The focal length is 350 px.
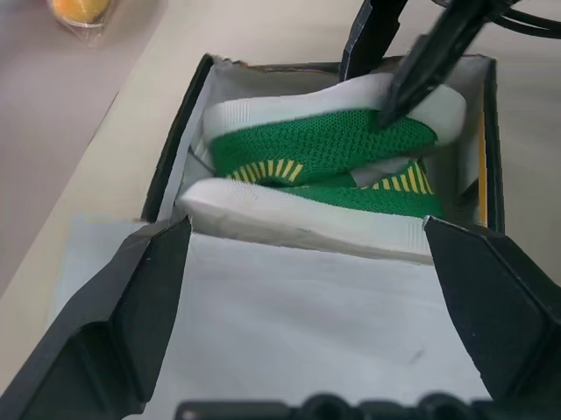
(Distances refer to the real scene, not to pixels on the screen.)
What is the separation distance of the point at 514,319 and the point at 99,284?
0.080m

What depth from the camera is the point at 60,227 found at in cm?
24.4

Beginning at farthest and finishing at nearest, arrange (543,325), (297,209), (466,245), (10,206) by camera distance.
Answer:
1. (10,206)
2. (297,209)
3. (466,245)
4. (543,325)

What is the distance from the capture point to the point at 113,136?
268 millimetres

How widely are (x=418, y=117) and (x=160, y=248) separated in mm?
143

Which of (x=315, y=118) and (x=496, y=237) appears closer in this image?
(x=496, y=237)

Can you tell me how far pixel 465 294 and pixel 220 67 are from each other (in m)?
0.172

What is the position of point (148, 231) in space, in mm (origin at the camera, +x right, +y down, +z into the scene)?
(-32, 5, 83)

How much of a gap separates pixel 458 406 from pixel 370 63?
0.169 metres

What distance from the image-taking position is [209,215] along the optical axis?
6.29 inches

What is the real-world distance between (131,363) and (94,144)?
24.8 cm

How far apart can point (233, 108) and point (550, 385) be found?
0.520 feet

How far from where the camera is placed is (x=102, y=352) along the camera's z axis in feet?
0.202

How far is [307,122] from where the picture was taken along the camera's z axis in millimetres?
168

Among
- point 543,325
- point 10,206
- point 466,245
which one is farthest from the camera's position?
point 10,206

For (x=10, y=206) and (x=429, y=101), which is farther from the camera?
(x=10, y=206)

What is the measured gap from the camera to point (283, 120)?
170mm

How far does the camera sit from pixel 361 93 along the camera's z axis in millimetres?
168

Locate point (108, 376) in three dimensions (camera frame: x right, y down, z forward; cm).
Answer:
(-3.2, 3.1, 6.3)

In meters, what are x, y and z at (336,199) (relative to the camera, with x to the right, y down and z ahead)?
(0.028, -0.006, 0.172)

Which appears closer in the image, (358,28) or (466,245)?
(466,245)

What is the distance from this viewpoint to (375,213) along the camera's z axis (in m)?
0.165

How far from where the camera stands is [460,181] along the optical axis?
0.592ft
